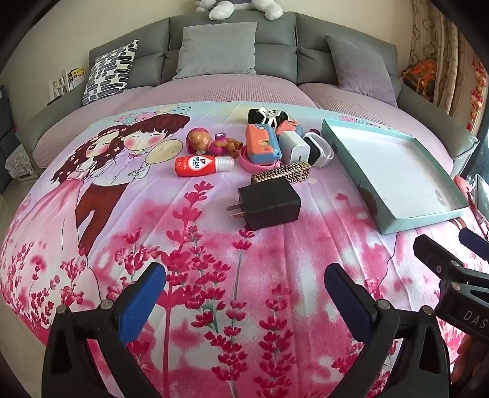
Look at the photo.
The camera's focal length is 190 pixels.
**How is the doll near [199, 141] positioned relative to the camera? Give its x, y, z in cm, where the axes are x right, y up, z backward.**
(-6.0, 9.4, -23.7)

